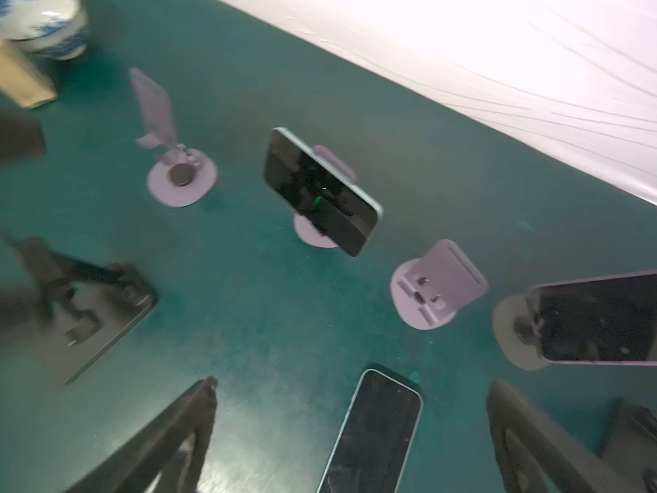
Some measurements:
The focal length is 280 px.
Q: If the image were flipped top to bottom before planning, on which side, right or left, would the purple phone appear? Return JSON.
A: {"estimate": "right"}
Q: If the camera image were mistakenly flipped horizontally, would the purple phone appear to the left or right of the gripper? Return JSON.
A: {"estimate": "left"}
